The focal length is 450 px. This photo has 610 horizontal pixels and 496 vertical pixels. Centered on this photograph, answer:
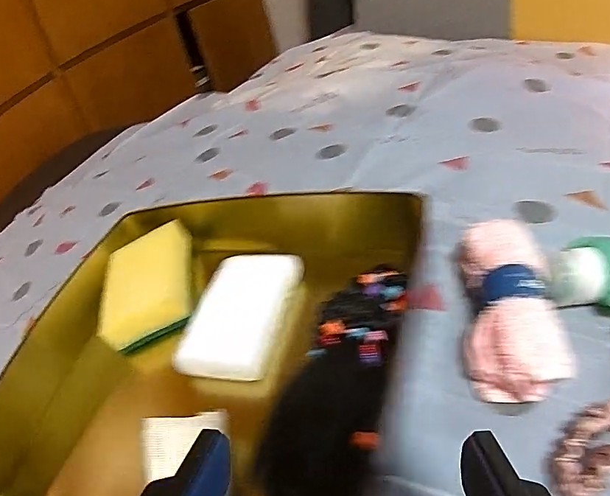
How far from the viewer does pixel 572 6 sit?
674 millimetres

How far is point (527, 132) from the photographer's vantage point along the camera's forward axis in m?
0.45

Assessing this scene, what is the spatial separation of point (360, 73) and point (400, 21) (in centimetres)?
41.0

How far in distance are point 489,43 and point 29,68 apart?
989 millimetres

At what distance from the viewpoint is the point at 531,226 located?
321mm

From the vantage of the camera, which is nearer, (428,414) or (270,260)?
(428,414)

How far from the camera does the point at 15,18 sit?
0.79m

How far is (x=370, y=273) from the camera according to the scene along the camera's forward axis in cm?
28.0

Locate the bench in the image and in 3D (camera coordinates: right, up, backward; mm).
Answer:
(606, 156), at (307, 108, -389)

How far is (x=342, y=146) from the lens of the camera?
0.49m

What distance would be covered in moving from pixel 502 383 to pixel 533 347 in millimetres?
26

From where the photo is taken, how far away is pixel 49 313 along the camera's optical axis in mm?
320

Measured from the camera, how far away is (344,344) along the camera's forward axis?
0.23 m

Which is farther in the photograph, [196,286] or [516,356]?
[196,286]

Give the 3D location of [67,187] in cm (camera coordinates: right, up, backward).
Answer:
(-39.0, 11.1, -67.1)

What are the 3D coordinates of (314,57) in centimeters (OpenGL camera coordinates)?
(1.3, 36.6, -81.7)

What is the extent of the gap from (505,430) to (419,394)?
5.3 centimetres

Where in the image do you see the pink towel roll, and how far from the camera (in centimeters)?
[510,327], 21.7 centimeters

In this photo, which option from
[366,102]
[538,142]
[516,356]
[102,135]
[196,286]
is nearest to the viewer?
[516,356]
